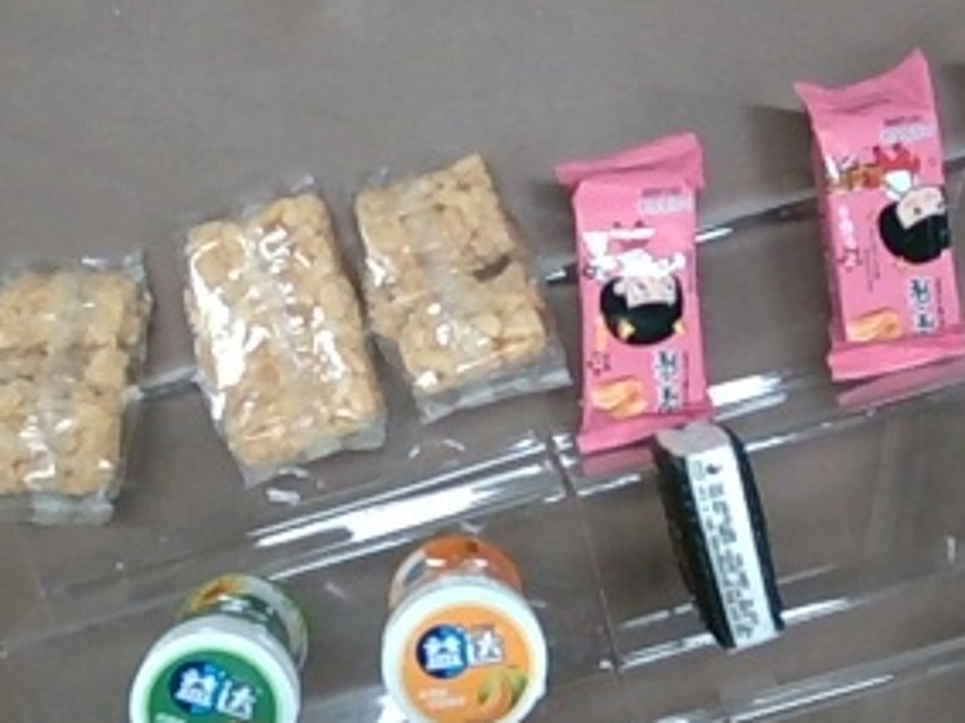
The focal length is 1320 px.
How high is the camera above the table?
58.9 cm.
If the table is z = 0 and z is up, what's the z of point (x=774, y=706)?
3.3 cm.
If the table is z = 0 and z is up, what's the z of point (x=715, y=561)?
13.6 cm.
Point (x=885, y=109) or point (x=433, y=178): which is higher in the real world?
Point (x=885, y=109).
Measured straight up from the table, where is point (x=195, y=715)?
16.6 cm.
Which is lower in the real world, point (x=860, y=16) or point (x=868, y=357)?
Point (x=860, y=16).
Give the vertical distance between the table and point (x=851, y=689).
3.3 cm.
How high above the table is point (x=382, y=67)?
0.0 cm.
